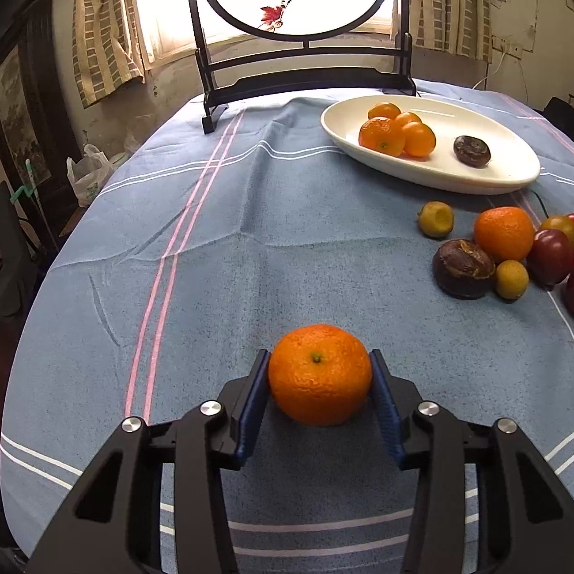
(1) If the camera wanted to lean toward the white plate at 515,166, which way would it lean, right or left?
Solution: right
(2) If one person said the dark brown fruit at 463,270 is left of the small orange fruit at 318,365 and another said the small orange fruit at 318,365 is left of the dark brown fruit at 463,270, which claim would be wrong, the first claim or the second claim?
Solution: the first claim
